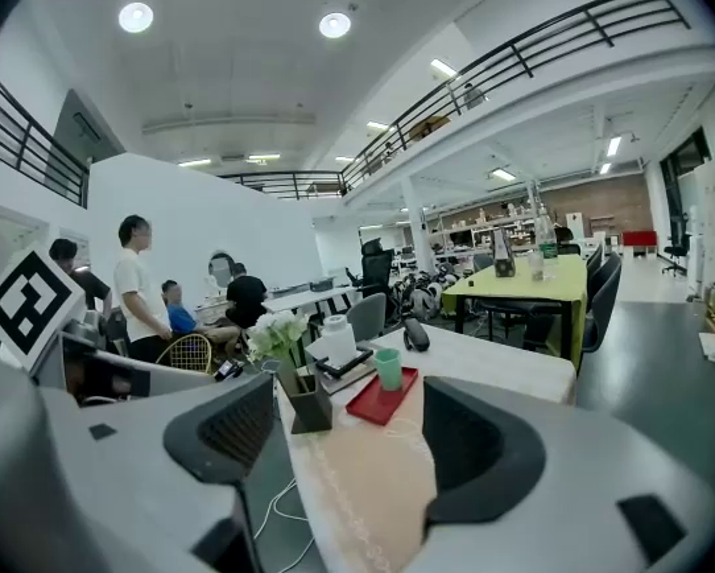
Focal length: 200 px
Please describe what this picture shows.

The picture shows a spacious, white-walled indoor workspace with tables, chairs, several people on the left and a railed upper level, viewed from behind the dark jaws of a gripper.

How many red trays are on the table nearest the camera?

There is one red tray on the nearest table.

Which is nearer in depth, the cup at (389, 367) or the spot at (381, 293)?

cup at (389, 367)

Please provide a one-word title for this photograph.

Workspace

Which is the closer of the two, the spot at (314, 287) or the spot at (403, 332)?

spot at (403, 332)

